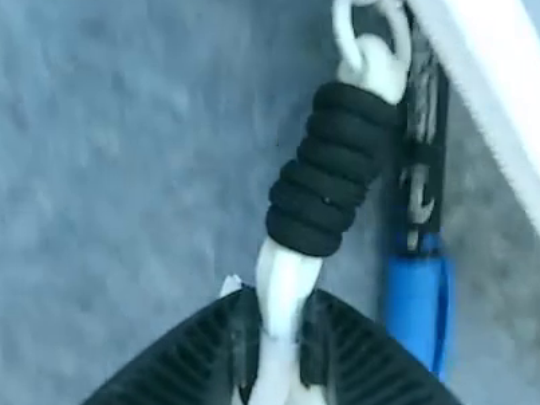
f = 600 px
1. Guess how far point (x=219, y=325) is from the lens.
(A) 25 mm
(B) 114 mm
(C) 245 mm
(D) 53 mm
B
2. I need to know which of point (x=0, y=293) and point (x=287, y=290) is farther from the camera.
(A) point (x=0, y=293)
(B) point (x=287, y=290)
A
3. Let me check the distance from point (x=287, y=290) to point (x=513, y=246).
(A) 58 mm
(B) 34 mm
A
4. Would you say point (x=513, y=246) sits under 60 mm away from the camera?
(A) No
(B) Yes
A
